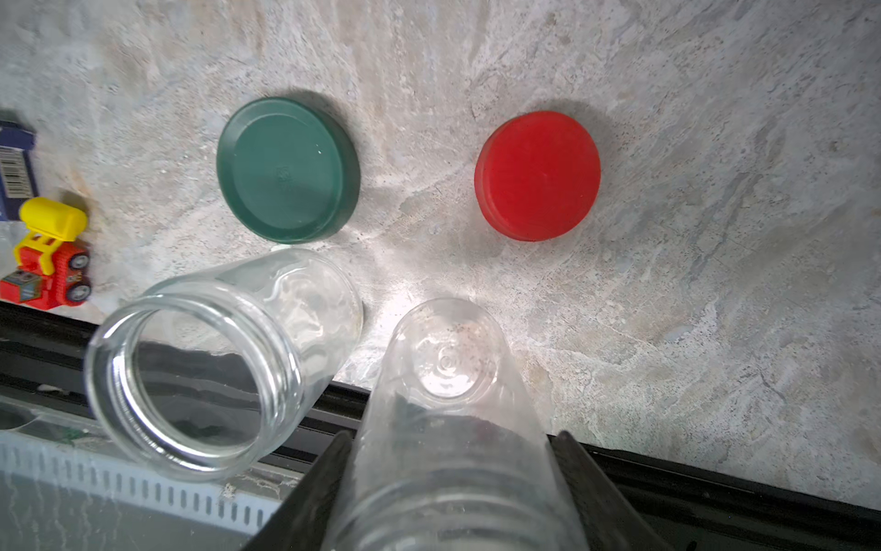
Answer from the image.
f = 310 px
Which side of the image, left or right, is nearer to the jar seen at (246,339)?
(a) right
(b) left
b
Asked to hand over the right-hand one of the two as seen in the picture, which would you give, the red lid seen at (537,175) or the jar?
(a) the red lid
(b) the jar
a
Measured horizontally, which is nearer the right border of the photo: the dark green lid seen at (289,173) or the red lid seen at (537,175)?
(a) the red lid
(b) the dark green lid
a
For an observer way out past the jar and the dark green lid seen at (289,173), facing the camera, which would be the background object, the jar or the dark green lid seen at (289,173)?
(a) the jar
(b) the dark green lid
a
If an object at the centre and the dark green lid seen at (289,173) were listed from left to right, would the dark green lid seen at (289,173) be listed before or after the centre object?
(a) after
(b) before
b
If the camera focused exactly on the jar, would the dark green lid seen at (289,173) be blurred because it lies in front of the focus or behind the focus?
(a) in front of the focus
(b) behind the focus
b
